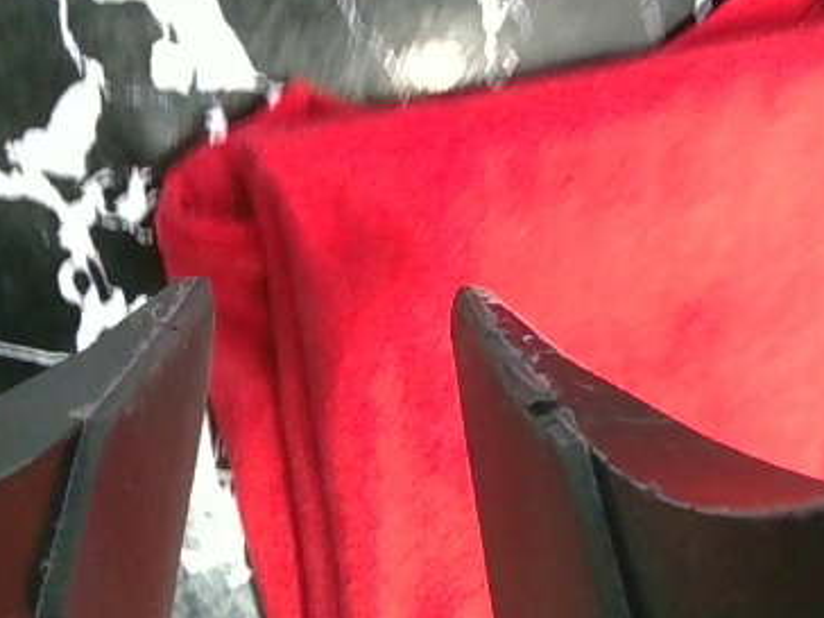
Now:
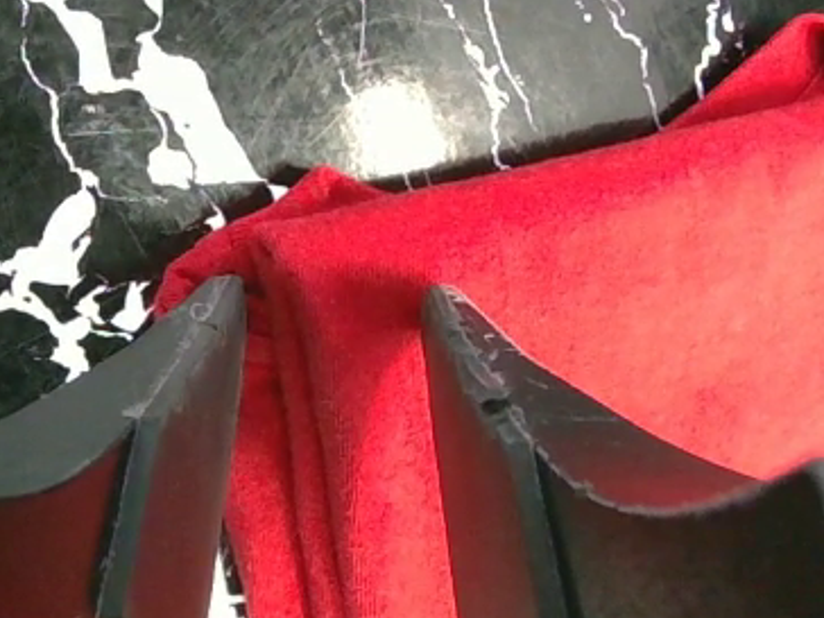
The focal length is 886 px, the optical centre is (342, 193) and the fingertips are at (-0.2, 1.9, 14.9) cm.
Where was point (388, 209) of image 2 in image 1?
[375, 124]
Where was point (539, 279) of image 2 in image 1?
[519, 193]
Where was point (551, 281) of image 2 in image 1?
[530, 196]
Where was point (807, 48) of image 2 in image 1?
out of view
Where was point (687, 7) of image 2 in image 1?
out of view
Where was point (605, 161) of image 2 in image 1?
[591, 80]
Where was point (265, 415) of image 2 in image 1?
[252, 315]
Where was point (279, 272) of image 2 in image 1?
[266, 187]
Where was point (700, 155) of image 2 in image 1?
[688, 75]
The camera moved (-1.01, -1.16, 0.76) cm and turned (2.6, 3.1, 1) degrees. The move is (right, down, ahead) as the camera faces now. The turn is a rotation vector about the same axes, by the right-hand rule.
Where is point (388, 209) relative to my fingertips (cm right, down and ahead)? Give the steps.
Same point in image 1: (375, 124)
Lens distortion: small
Corrected for the turn = (375, 124) rotated by (-2.6, -3.1, -1) degrees = (326, 164)
Parallax in x = 326 - 388 = -62 px
Pixels from centre = 326 - 342 = -16 px
Depth = (focal length * move right - pixels from centre * move ahead) / parallax = (886 * (-1.01) - (-16) * 0.76) / (-62) = (-894.86 - (-12.16)) / (-62) = -882.7 / (-62) = 14.2 cm
Right of the camera = (x - centre x) * depth / focal length = (388 - 342) * 14.2 / 886 = 0.7 cm
Down from the camera = (y - centre y) * depth / focal length = (209 - 193) * 14.2 / 886 = 0.3 cm
From the fingertips = (right, down, depth) - fingertips = (0.7, 0.3, 14.2) - (-0.2, 1.9, 14.9) = (0.9, -1.6, -0.7) cm
Would the fingertips close on that exact spot? maybe
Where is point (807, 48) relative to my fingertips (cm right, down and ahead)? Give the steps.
Same point in image 1: out of view, so can't triangulate
Estimated depth: about 21.5 cm
Right of the camera = (x - centre x) * depth / focal length = (807 - 342) * 21.5 / 886 = 11.3 cm
Down from the camera = (y - centre y) * depth / focal length = (48 - 193) * 21.5 / 886 = -3.5 cm
From the fingertips = (right, down, depth) - fingertips = (11.3, -3.5, 21.5) - (-0.2, 1.9, 14.9) = (11.5, -5.4, 6.6) cm
Would the fingertips close on that exact spot? no
